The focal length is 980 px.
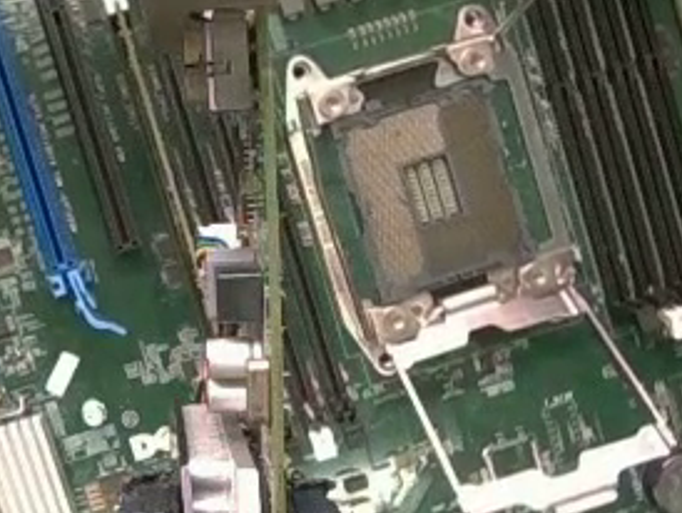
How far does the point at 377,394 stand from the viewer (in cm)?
31.5

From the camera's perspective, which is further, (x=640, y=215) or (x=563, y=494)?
(x=640, y=215)

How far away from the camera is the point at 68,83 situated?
0.937 ft

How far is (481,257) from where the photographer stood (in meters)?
0.317

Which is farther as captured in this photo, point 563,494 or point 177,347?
point 177,347

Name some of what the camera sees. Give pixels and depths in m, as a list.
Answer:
- bare CPU socket (436,185): 0.313 m

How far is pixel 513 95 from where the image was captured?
0.317m

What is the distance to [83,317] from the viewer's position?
11.57 inches

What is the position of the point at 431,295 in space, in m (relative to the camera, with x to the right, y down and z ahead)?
(0.027, 0.012, 0.313)

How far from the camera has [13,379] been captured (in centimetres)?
29.2

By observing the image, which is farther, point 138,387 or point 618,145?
point 618,145

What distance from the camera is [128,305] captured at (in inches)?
11.70

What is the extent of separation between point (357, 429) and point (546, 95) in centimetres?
12.0

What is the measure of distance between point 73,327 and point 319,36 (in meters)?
0.117

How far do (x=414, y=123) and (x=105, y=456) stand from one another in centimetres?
14.1

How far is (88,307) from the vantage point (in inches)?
11.28

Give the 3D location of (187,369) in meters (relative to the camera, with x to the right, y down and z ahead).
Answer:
(-0.048, 0.035, 0.302)

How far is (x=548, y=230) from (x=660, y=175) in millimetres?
39
